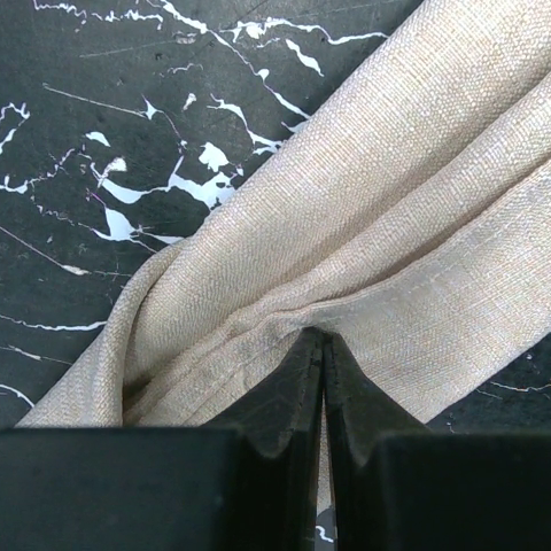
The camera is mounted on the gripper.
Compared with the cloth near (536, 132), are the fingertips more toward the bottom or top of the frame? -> bottom
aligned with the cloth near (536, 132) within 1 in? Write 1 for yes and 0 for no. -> 0
